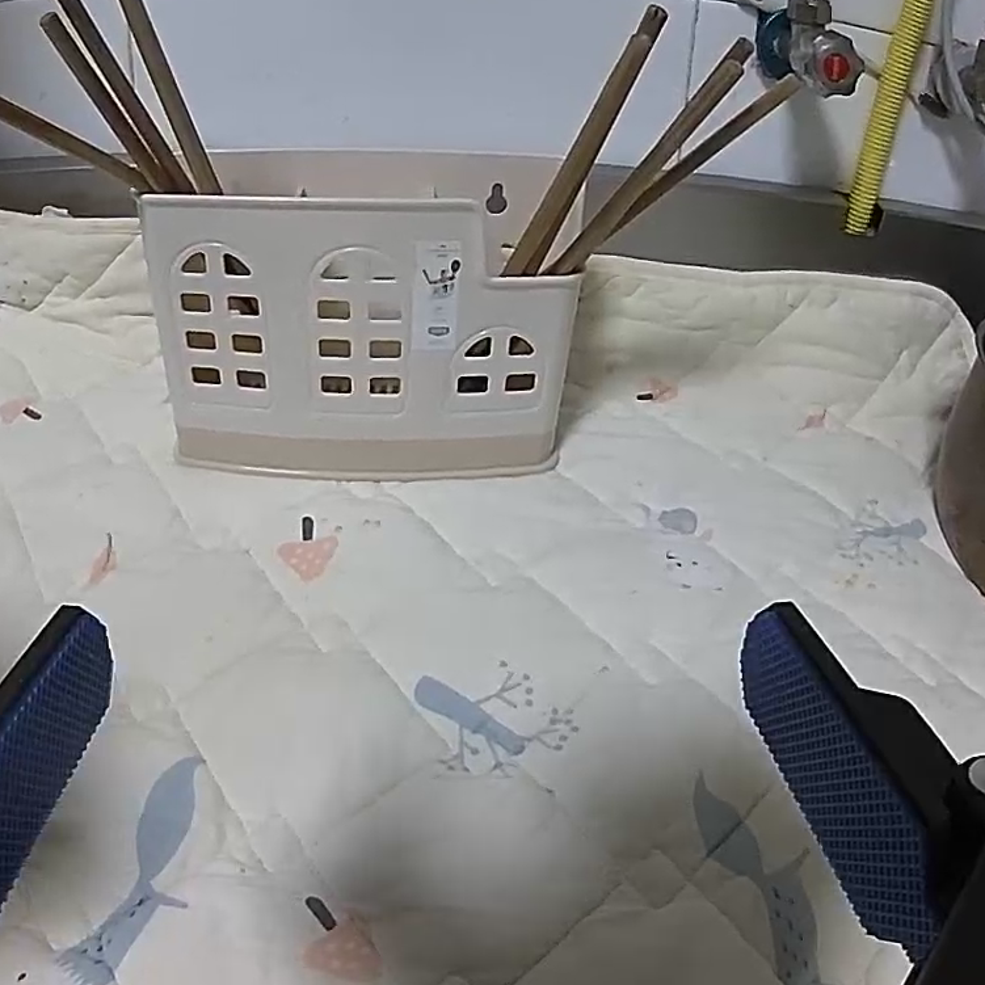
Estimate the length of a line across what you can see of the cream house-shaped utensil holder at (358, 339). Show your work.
Actual span ~ 18.8 cm
Opposite edges: (156, 316), (573, 316)
Span in the image = 573 - 156 = 417 px
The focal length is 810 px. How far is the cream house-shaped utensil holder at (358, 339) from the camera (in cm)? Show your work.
Distance from the camera = focal length * actual span / span in the image = 810 * 18.8 / 417 = 36.5 cm
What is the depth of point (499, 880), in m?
0.222
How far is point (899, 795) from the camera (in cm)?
6.5
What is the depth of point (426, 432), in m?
0.380
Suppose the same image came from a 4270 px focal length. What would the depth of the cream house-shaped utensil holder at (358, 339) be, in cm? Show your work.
Distance from the camera = focal length * actual span / span in the image = 4270 * 18.8 / 417 = 192.5 cm
